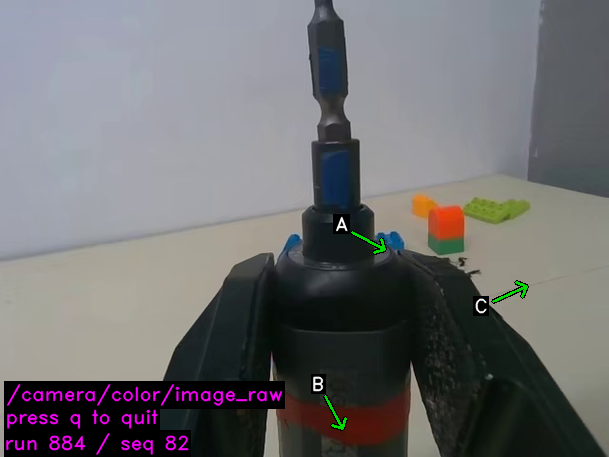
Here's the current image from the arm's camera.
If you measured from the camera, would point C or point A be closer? point A
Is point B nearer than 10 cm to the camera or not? yes
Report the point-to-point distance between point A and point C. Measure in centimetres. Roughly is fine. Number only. 33
